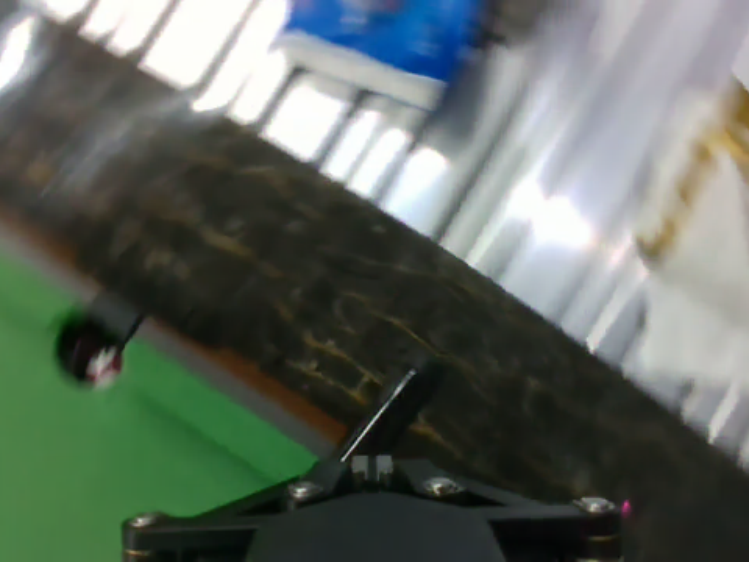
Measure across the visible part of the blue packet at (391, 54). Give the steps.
True size ≈ 10.1 cm
Endpoints: (287, 54), (468, 54)
Apparent size = 468 - 287 = 181 px
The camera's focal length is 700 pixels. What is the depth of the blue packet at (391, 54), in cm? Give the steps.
Distance = focal length × true size / apparent size = 700 × 10.1 / 181 = 39.1 cm
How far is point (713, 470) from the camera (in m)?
0.385
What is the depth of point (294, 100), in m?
0.406
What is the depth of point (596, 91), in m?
0.409
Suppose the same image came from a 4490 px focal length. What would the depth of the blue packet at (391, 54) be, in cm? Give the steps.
Distance = focal length × true size / apparent size = 4490 × 10.1 / 181 = 250.5 cm
